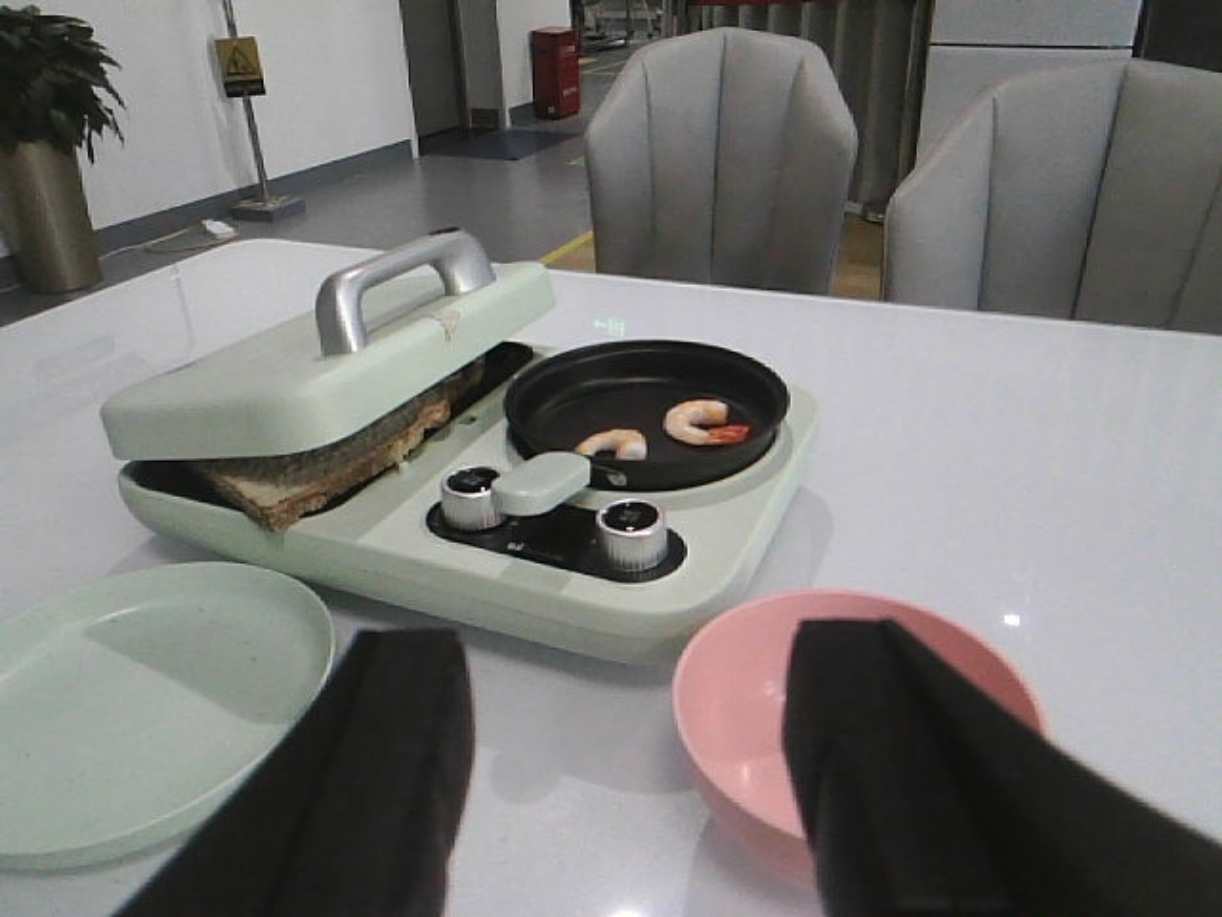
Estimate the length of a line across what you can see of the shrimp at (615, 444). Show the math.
Actual size ~ 3.9 cm
Opposite edges: (579, 444), (646, 444)
Apparent size = 646 - 579 = 67 px
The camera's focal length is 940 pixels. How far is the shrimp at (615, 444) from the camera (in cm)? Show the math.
Depth = focal length * actual size / apparent size = 940 * 3.9 / 67 = 54.7 cm
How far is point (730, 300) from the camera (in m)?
0.914
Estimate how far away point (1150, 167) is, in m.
1.158
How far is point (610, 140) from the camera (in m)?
1.715
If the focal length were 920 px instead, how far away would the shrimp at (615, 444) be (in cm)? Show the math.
Depth = focal length * actual size / apparent size = 920 * 3.9 / 67 = 53.6 cm
